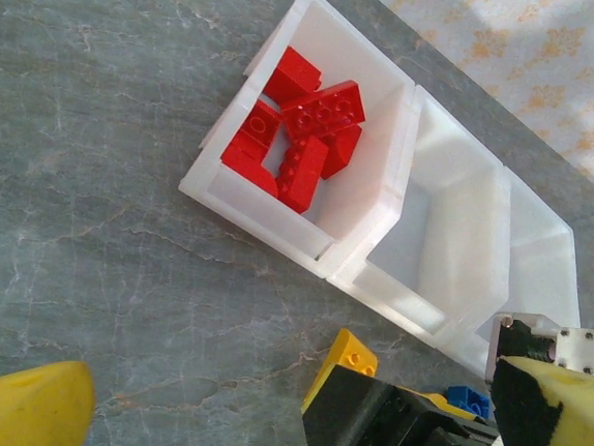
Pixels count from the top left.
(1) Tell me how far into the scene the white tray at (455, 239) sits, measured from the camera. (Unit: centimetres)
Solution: 37.3 centimetres.
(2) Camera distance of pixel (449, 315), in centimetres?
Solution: The depth is 32.8 centimetres.
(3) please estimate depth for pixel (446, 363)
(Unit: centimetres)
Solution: About 37.4 centimetres.
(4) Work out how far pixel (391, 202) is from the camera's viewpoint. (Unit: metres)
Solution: Somewhere near 0.278 metres.
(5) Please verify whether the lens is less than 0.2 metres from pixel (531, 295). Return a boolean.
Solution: false
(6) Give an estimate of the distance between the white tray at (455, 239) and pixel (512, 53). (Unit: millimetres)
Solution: Around 380 millimetres, point to point.
